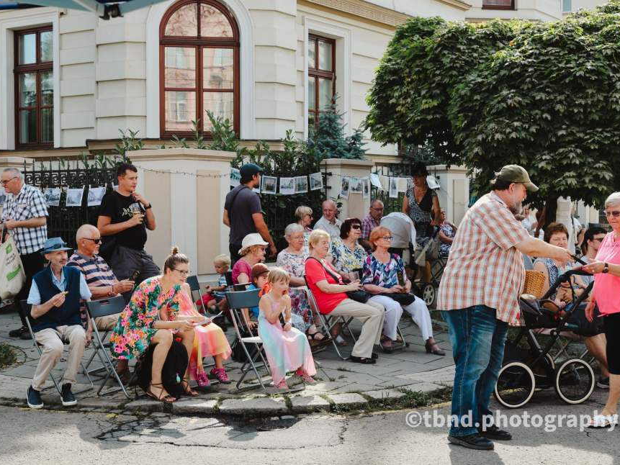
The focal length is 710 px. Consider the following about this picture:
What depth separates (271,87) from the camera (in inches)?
551

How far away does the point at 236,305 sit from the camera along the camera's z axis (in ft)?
22.8

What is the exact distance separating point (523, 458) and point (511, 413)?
3.51ft

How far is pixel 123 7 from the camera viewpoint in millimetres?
4716

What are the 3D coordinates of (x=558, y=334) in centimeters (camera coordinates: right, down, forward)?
(217, 89, 620)

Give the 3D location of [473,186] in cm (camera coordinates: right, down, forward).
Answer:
(225, -63, 977)

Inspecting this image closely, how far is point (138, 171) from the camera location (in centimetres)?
1017

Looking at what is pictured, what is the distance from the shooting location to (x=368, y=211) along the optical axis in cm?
1301

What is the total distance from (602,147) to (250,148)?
690 centimetres

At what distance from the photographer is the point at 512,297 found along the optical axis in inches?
202

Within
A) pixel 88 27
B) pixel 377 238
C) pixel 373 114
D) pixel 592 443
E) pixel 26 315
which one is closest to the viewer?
pixel 592 443

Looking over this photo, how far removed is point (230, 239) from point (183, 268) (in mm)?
2775

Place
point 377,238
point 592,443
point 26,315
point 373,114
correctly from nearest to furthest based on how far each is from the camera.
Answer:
point 592,443 < point 26,315 < point 377,238 < point 373,114

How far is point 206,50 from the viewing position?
14.0 metres

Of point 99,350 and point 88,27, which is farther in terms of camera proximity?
point 88,27

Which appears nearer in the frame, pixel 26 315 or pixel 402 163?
pixel 26 315

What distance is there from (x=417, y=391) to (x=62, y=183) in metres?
7.14

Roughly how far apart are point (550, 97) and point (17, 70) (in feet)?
37.4

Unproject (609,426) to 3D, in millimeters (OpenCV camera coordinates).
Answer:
(2319, 1502, 5505)

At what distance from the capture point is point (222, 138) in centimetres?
1303

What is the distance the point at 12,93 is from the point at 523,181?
13047mm

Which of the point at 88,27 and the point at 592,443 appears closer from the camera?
the point at 592,443

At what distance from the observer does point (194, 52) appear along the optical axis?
45.6 feet
